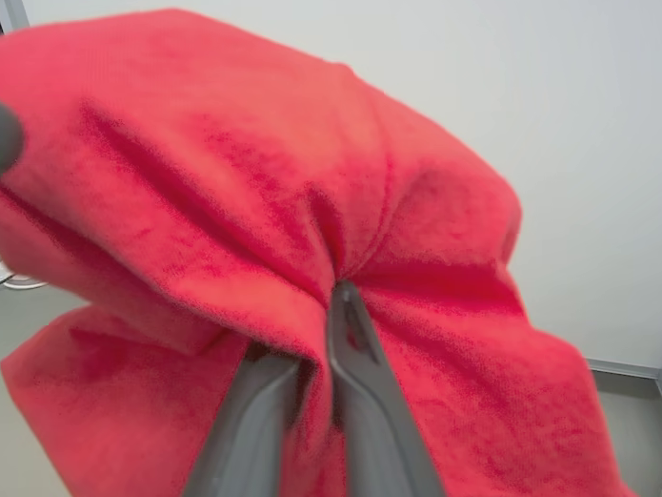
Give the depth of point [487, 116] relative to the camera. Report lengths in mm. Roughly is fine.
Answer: 558
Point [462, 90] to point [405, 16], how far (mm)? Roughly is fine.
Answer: 105
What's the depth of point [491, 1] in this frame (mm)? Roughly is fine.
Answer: 502
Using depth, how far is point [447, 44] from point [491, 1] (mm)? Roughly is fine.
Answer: 60
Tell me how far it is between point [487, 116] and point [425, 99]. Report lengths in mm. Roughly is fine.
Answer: 76
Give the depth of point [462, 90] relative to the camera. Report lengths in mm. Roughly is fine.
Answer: 553
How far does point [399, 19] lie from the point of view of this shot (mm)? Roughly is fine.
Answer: 535
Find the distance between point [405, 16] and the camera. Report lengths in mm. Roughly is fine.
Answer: 533
